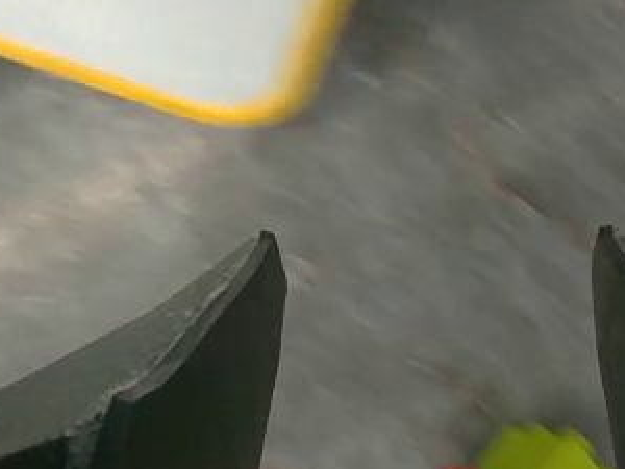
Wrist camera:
Along the optical axis, what's the offset from the point at (x=194, y=55) to the point at (x=357, y=413) (m)? Answer in JSON.
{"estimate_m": 0.068}

Which one is deeper in the image, the point at (x=405, y=55) or the point at (x=186, y=334)? Answer in JSON.
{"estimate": "point at (x=405, y=55)"}

Please determine how far apart the point at (x=559, y=401) and the point at (x=405, y=55) are. I need it in m. Answer in JSON.
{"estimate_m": 0.120}

how far is it the point at (x=315, y=434) to the point at (x=194, y=55)
I need it in m. Answer in JSON.
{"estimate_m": 0.127}

Guess how far the point at (x=315, y=434) is from the lens. I need it in m. Answer in JSON.
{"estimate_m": 0.284}

Depth to the point at (x=405, y=228), please. I need it in m. Answer in JSON.
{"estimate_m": 0.263}

What distance is the point at (x=559, y=401) from the camera at (m)? Answer in JSON.
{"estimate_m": 0.281}

How far do you reckon the point at (x=405, y=228) is from the point at (x=357, y=413) (m)? Answer in JSON.
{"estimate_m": 0.061}

